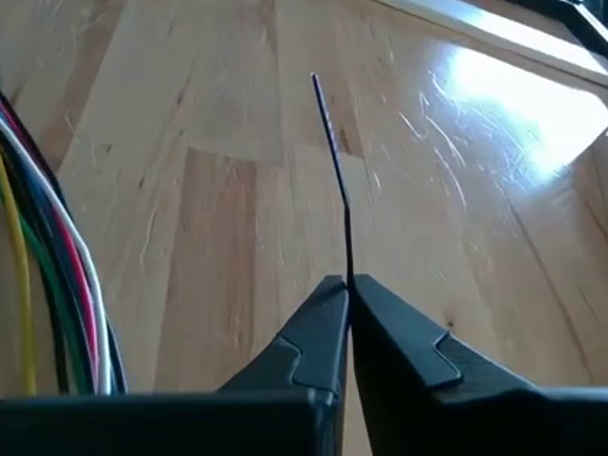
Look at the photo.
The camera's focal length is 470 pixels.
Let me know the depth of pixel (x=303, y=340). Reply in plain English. From the look of it, pixel (x=303, y=340) is 7.3 cm from the camera.
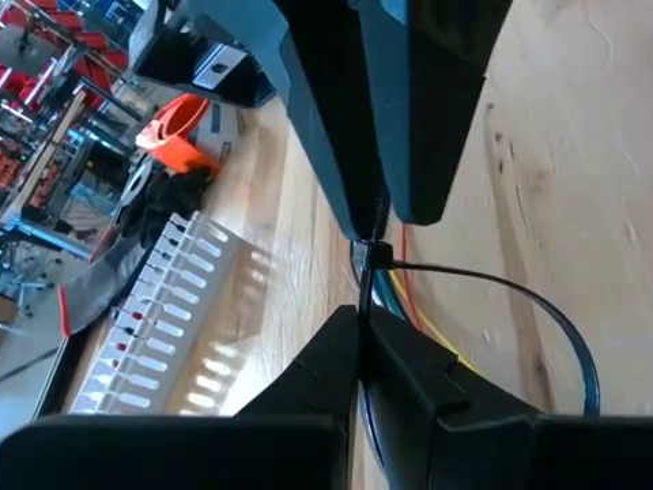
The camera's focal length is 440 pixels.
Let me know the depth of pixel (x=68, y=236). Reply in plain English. From the look of it, pixel (x=68, y=236) is 362.2 cm from the camera.
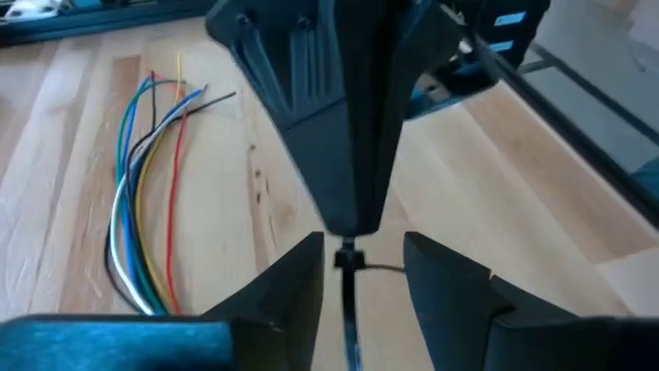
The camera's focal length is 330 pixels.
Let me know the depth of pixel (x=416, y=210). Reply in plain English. From the look of it, pixel (x=416, y=210) is 22.2 cm from the camera.
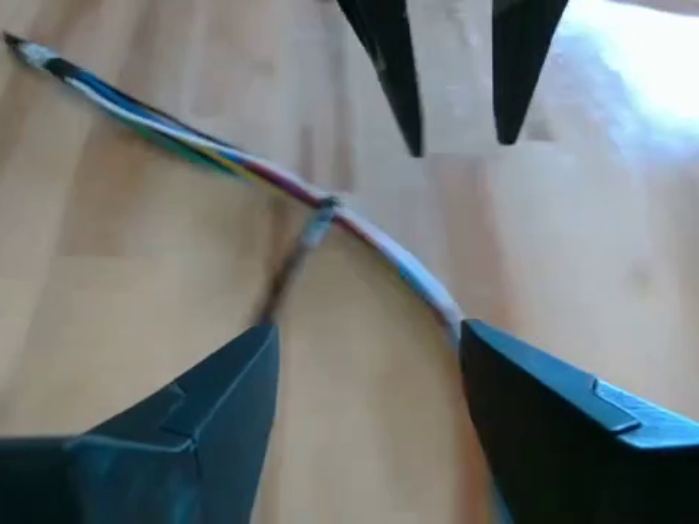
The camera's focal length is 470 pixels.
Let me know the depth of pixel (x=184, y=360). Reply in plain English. From the look of it, pixel (x=184, y=360) is 17.9 cm from the camera.
